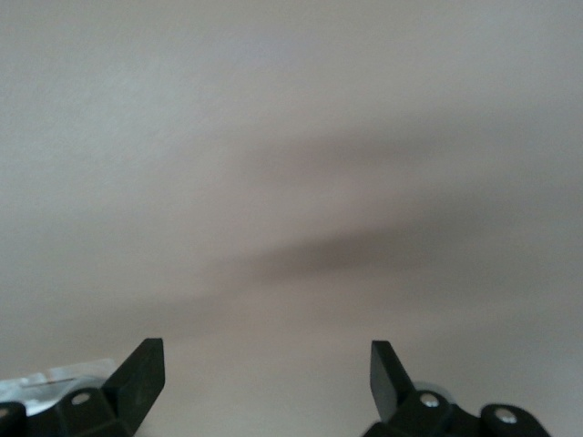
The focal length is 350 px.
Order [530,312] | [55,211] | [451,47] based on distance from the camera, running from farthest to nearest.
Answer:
[530,312], [55,211], [451,47]

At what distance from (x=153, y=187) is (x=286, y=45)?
139 mm

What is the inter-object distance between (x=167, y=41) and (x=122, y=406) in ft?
0.723

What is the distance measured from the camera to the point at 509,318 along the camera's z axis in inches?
11.66

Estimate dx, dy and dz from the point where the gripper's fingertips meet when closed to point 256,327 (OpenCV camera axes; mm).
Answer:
(-20, 30, 131)

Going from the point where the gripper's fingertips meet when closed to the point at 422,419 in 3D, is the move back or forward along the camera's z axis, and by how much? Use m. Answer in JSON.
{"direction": "back", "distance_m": 0.067}

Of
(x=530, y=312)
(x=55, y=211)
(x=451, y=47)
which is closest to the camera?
(x=451, y=47)

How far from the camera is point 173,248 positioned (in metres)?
0.276

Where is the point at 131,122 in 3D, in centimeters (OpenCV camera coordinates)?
(-11.5, -6.9, 24.9)

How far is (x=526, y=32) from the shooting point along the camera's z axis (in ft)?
0.780

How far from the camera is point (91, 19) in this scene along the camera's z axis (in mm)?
232

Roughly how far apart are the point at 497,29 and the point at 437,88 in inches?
2.10

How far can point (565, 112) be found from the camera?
25.2 cm

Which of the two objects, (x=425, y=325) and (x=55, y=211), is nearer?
(x=55, y=211)

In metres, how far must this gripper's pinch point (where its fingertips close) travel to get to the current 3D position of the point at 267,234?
0.120

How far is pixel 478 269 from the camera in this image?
284mm

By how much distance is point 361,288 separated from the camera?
0.940ft

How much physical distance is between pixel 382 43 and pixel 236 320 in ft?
0.779

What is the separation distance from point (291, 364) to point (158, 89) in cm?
24.3

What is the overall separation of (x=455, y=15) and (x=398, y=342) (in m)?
0.252

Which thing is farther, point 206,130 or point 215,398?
point 215,398

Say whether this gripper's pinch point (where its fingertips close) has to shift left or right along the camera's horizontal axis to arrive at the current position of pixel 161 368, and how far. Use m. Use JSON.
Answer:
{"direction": "left", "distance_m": 0.046}

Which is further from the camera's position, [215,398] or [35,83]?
[215,398]

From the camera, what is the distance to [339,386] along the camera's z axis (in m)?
0.312

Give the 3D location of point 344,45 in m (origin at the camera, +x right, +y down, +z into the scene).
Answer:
(0.035, -0.118, 0.238)

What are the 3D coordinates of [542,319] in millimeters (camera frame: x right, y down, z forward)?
(212, 84, 297)

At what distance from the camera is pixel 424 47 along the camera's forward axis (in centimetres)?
23.9
